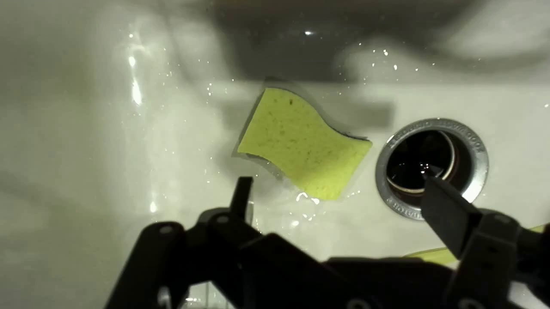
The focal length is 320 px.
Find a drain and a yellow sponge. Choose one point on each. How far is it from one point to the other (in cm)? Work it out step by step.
Drain: pixel (436, 148), depth: about 31.1 cm
Yellow sponge: pixel (289, 136), depth: about 32.0 cm
Gap in the image plane: about 14.5 cm
Depth gap = 32.0 - 31.1 = 0.9 cm
Distance = sqrt(gap in the image plane^2 + depth gap^2) = sqrt(14.5^2 + 0.9^2) = 14.5 cm
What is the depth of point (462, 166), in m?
0.313
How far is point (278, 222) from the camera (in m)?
0.350
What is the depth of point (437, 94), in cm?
29.6
